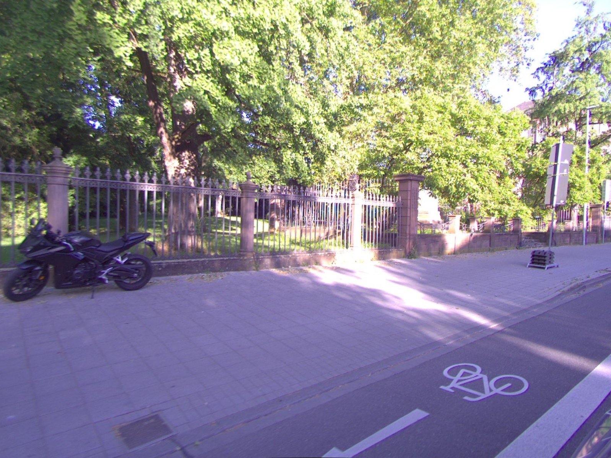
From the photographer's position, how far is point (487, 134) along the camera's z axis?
1338cm

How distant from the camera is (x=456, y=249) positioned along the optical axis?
14.5m

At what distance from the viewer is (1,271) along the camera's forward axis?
607 cm

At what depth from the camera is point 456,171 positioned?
12757 millimetres

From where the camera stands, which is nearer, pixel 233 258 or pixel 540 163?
pixel 233 258

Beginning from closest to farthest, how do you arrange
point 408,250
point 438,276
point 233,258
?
point 233,258 → point 438,276 → point 408,250

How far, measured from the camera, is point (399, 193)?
41.6 feet

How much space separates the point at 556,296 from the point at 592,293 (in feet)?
3.93

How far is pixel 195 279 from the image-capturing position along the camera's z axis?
7.35 metres

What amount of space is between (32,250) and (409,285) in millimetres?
6602

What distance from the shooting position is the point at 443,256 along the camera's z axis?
42.1 feet

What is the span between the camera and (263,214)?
29.8ft

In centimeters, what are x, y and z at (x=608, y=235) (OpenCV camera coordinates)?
(2318, 47, 2849)

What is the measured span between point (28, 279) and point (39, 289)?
0.38 meters

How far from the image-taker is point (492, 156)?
13.1m

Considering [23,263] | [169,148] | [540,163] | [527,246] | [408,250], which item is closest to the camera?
[23,263]

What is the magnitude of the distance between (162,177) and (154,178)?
0.15 m

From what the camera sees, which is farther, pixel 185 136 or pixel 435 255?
pixel 435 255

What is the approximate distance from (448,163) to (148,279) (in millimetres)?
10542

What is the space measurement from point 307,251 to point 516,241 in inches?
508

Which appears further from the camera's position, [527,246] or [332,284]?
[527,246]

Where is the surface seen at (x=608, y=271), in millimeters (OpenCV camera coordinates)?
(8730, 1189, 10767)

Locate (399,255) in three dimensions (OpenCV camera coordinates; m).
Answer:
(3.08, 0.84, 12.32)
